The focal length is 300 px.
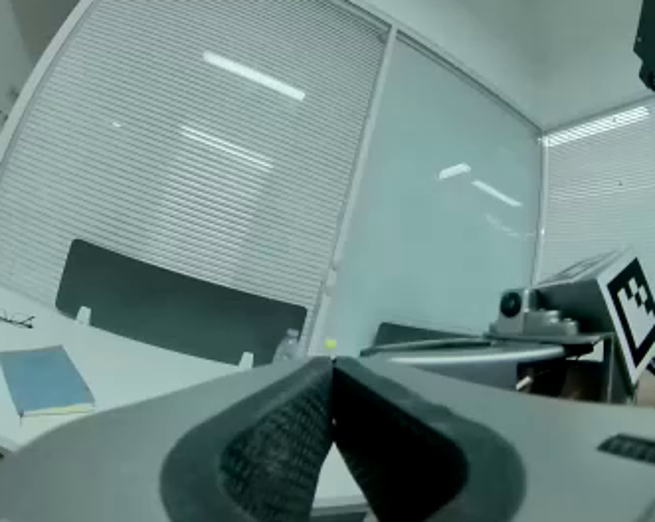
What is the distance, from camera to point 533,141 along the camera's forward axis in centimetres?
160.2

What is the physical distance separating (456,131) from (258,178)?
1026 mm

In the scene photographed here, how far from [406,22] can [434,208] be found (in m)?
0.993

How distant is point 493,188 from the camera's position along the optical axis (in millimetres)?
1445

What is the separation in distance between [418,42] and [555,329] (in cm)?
159.5

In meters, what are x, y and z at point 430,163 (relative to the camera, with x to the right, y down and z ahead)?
(0.477, -0.443, 1.276)

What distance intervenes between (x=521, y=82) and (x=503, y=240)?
3.719 ft

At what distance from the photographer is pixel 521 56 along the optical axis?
1565 mm

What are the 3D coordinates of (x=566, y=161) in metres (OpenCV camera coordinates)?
(1.530, -0.578, 1.513)

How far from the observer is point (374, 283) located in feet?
3.902

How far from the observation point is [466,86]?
1.369m

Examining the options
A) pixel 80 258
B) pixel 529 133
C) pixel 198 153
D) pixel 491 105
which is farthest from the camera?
pixel 529 133

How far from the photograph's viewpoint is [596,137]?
135.8 cm

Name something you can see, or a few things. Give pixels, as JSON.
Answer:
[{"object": "small blue notebook", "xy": [46, 380]}]

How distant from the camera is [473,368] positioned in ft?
0.426

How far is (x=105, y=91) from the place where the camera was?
0.793 m

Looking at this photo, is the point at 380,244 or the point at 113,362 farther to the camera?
the point at 380,244

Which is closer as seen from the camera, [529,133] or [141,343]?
[141,343]
